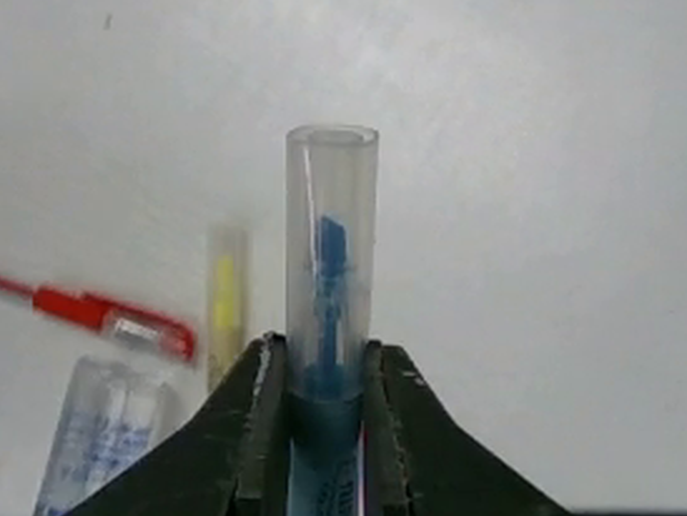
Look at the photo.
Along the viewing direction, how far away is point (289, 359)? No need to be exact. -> 15 cm
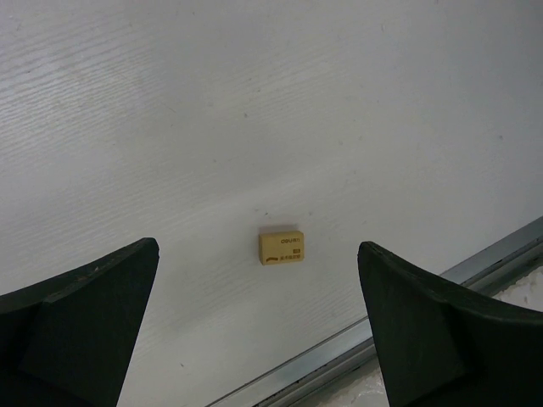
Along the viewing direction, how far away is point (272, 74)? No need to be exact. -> 24 cm
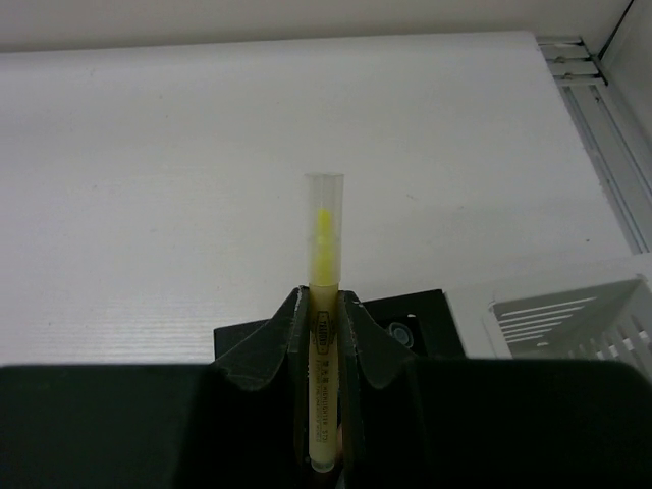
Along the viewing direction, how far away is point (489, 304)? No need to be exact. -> 18 cm
